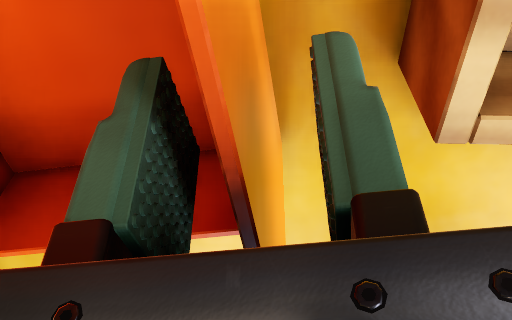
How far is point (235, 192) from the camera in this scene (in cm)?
9.4

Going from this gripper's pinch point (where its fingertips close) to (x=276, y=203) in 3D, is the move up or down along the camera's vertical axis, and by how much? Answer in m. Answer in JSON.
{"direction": "down", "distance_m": 0.033}

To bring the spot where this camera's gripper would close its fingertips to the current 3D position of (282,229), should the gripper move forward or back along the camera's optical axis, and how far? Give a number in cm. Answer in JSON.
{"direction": "forward", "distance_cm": 4.6}

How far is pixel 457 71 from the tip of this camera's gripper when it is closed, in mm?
67

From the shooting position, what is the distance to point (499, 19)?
132 mm

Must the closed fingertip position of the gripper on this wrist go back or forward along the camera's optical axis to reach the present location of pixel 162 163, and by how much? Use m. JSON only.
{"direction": "back", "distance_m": 0.024}

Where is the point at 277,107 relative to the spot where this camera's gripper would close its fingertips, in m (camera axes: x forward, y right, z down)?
(0.093, 0.013, -0.008)

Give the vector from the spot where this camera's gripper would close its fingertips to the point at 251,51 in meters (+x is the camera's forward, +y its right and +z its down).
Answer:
(0.005, 0.001, -0.015)

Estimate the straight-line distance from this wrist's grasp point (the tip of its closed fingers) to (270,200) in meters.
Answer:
0.03

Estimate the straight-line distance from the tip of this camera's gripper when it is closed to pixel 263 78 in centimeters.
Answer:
4.0

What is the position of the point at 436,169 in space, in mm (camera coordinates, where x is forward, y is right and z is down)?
(246, 97, 5)

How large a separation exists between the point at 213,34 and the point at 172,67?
13.4 cm

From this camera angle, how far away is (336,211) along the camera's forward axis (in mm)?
81

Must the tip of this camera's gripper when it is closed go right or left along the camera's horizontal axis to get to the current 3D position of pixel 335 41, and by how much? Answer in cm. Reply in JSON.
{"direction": "right", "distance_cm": 2.1}

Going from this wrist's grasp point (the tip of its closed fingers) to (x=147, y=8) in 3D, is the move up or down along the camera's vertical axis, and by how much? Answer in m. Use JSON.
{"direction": "up", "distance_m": 0.045}

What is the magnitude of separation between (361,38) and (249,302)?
0.528 feet

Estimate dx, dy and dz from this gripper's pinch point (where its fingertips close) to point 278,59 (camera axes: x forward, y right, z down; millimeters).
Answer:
(77, 12, -28)

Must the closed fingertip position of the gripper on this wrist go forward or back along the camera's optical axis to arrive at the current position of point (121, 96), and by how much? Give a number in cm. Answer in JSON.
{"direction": "back", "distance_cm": 2.1}

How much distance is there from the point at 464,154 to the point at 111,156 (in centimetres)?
19.9

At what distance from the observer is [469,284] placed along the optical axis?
60 millimetres
